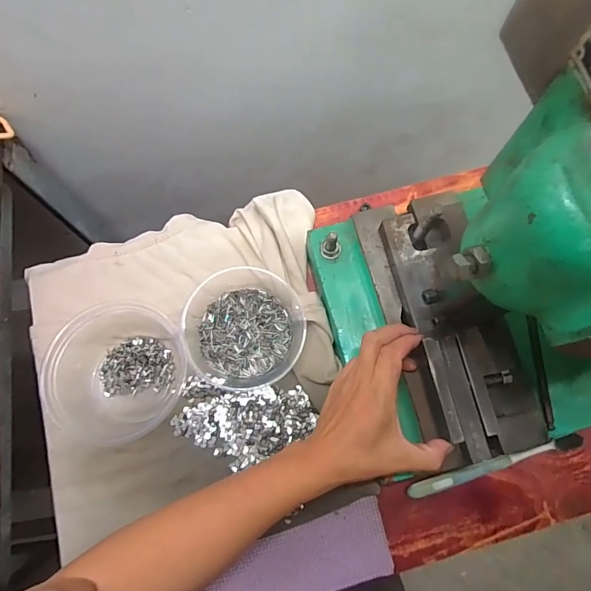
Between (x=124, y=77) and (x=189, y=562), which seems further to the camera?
(x=124, y=77)

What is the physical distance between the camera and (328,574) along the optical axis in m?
0.372

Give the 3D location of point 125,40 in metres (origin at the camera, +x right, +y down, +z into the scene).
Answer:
(-0.192, -0.287, 0.470)

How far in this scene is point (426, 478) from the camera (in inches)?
15.52

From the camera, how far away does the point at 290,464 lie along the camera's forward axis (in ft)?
1.032

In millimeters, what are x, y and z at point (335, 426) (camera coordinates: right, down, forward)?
(33, 108, 320)

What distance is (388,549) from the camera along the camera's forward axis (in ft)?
1.238

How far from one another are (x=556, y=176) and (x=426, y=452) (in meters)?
0.225

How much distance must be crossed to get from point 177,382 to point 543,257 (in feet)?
1.164

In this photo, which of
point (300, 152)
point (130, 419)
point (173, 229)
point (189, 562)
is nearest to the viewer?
point (189, 562)

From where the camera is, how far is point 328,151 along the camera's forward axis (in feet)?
2.107

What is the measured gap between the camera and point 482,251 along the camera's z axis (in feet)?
0.663

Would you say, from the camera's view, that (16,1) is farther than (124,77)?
No

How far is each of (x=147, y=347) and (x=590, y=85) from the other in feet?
1.347

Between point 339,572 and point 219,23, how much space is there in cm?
56.5

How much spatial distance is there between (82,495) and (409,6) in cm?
60.3

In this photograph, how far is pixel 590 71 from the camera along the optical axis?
160mm

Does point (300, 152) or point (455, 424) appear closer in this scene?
point (455, 424)

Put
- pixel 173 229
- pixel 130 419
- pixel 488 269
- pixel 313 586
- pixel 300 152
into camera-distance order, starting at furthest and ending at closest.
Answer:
pixel 300 152
pixel 173 229
pixel 130 419
pixel 313 586
pixel 488 269

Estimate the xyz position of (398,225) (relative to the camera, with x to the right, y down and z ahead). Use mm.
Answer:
(99, -66, 386)

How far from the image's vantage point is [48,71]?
473 millimetres

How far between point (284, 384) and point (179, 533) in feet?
0.548

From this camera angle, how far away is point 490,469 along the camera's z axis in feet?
1.304
